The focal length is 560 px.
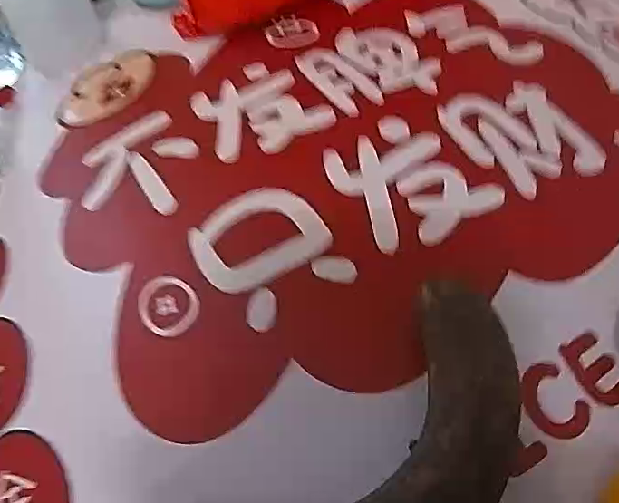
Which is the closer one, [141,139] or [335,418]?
[335,418]

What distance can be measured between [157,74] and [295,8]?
0.108 metres

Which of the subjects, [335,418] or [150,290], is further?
[150,290]

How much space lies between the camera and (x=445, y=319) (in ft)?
0.623

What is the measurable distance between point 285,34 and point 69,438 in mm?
276

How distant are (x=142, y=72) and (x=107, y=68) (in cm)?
3.6

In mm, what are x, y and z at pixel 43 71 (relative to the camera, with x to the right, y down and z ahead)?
(-197, -143, 371)

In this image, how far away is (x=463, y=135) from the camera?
27.5 centimetres

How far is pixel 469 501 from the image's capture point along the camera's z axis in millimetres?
147

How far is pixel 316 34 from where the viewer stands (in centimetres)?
34.8

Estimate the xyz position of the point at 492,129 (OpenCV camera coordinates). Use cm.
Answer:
(9.3, -6.7, 27.6)

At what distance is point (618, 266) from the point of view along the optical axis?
218 millimetres

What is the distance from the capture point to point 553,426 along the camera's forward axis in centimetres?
18.1

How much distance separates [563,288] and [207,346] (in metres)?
0.148

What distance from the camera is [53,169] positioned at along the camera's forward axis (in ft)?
1.004

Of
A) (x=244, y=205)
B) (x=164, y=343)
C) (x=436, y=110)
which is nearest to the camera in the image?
(x=164, y=343)

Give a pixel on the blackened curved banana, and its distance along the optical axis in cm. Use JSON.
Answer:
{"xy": [429, 471], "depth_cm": 15.2}

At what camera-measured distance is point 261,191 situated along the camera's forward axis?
26.7cm
